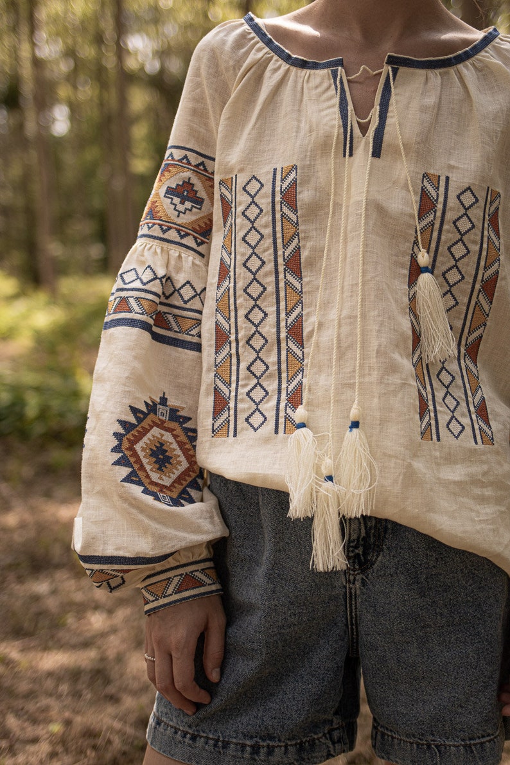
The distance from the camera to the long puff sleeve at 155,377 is 91.9 cm.
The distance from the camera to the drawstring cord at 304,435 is 85.4 cm.
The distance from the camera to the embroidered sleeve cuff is 89.3 cm.
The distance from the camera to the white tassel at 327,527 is 85.1 cm.
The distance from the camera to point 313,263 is 89.5 cm.
